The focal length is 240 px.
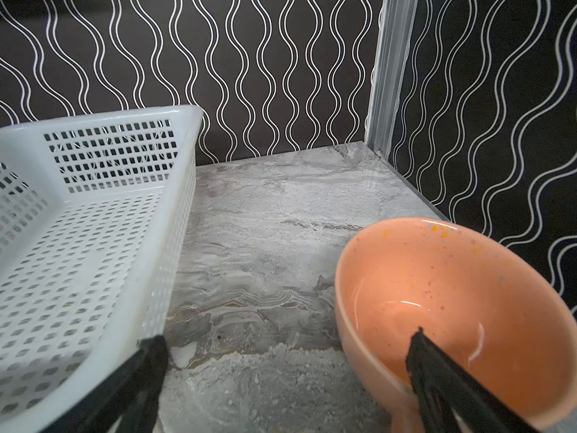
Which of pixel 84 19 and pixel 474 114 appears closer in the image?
pixel 474 114

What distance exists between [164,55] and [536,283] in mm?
483

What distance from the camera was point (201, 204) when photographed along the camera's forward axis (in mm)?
339

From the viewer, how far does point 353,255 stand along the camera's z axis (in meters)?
0.165

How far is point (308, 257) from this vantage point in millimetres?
259

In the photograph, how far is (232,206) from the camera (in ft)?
1.093

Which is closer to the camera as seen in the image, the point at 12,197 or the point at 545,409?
the point at 545,409

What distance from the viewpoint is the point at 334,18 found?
1.245 feet

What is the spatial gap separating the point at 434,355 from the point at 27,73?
56.1cm

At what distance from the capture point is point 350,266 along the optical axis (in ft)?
0.533

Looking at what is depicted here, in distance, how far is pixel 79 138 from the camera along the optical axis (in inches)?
12.02

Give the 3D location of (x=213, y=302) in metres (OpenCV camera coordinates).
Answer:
(-0.069, 0.074, 0.224)

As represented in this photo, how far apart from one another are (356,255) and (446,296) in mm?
82

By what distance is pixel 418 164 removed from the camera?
1.365 feet

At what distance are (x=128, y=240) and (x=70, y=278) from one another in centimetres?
6.2

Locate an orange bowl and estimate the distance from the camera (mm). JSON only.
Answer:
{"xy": [441, 270], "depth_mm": 183}

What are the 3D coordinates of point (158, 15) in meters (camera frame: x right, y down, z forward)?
(-0.185, -0.271, 0.340)
